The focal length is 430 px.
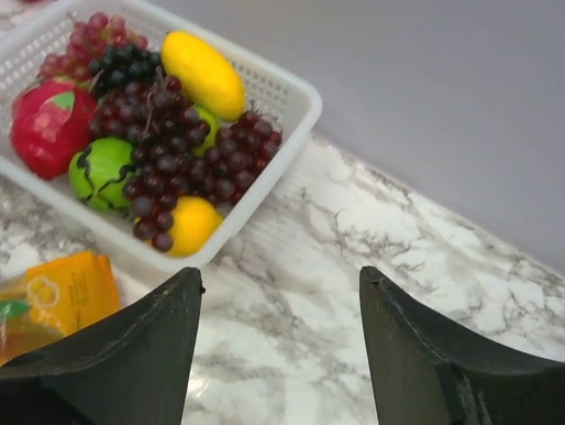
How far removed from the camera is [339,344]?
454mm

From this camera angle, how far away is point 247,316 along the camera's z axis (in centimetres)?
46.3

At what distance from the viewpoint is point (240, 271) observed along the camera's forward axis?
19.19 inches

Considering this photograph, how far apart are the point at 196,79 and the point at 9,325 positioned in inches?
11.75

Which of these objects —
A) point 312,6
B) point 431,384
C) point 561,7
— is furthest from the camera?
point 312,6

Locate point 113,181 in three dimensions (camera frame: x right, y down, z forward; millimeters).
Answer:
(-170, -32, 441)

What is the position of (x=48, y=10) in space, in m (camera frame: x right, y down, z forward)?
(-0.275, -0.238, 0.516)

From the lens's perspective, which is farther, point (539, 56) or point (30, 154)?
point (30, 154)

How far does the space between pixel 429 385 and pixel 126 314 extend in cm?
7.0

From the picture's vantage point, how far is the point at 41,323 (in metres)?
0.373

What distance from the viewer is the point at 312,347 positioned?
1.479 ft

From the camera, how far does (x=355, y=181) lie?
1.822 ft

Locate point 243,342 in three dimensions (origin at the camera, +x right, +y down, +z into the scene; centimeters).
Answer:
(-4.1, 13.6, 44.9)

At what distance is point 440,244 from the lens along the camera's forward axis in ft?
1.698

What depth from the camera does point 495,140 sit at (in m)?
0.428

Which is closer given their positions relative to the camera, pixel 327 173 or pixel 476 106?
pixel 476 106

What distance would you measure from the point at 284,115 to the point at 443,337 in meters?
0.455

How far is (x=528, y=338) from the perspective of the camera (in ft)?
1.534

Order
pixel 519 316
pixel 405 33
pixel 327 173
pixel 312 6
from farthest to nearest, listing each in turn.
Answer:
pixel 327 173 → pixel 519 316 → pixel 312 6 → pixel 405 33

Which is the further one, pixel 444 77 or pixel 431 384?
pixel 444 77

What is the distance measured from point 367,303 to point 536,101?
0.337 meters

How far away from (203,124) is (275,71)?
10.4cm

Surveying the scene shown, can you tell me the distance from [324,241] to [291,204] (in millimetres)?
63
